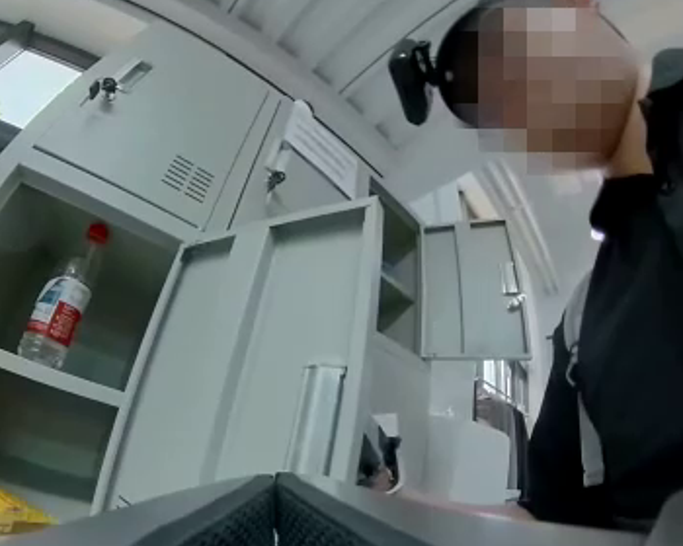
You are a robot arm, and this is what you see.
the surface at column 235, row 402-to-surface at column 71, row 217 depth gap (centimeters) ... 13
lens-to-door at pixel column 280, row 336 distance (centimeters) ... 22
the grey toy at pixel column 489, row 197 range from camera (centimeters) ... can't see any grey toy
